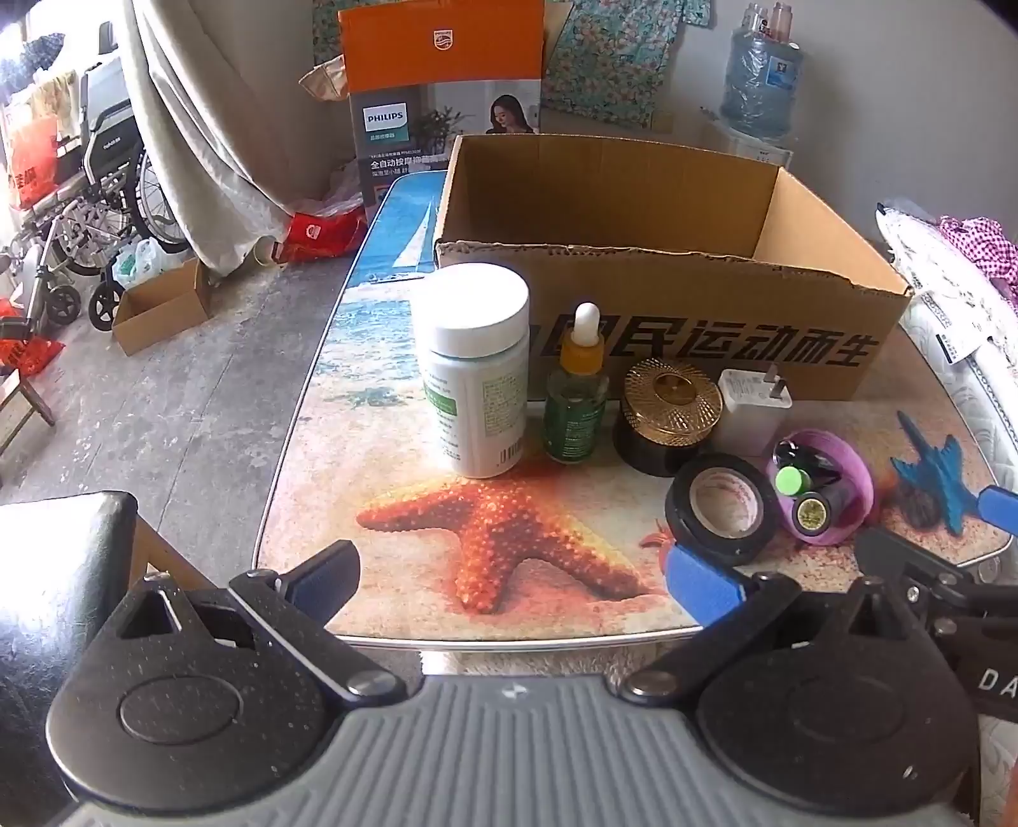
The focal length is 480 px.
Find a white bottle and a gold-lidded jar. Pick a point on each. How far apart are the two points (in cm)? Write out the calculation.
White bottle: pixel (468, 311), depth: about 19.0 cm
Gold-lidded jar: pixel (669, 409), depth: about 24.0 cm
Difference in the image plane: about 10.7 cm
Depth difference = 24.0 - 19.0 = 5.0 cm
Straight-line distance = sqrt(difference in the image plane^2 + depth difference^2) = sqrt(10.7^2 + 5.0^2) = 11.8 cm
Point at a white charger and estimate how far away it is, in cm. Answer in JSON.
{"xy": [758, 400], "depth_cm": 24.2}
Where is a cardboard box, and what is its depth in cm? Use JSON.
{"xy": [171, 303], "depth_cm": 103.0}
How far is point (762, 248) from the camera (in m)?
0.411
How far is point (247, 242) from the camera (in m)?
1.192
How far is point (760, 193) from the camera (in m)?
0.375
